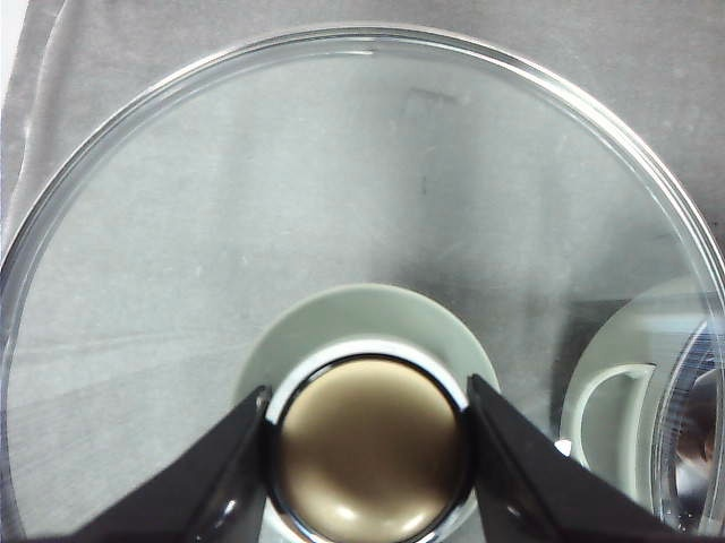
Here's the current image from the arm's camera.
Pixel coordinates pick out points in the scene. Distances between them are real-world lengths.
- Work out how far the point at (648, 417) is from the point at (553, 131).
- About 26.1 cm
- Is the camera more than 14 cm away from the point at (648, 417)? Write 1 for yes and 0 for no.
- 1
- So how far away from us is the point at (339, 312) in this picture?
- About 12.5 cm
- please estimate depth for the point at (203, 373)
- About 39.7 cm
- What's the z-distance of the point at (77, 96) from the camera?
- About 44.1 cm
